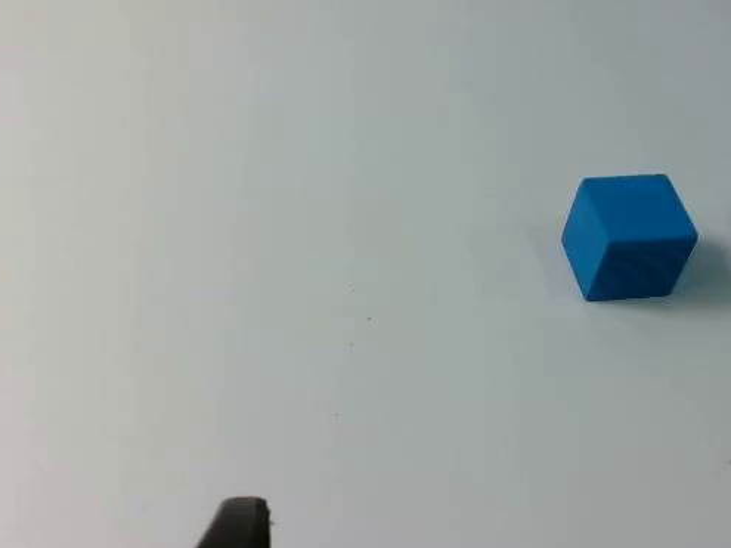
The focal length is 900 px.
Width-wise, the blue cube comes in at 0.078 metres.
